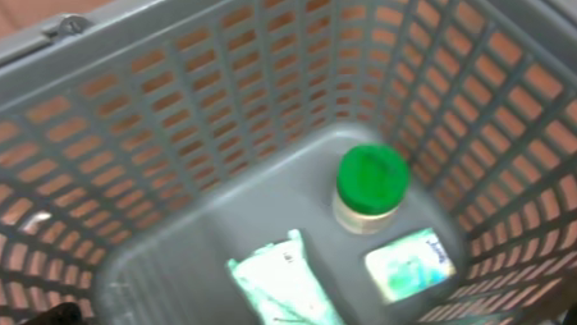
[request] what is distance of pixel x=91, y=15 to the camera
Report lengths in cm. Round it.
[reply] 26 cm
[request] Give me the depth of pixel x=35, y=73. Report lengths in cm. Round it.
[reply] 26 cm
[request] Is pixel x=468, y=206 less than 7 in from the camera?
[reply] no
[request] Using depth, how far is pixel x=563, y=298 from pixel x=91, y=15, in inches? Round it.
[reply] 12 in
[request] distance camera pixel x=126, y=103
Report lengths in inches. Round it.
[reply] 13 in
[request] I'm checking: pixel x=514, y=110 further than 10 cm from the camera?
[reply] yes
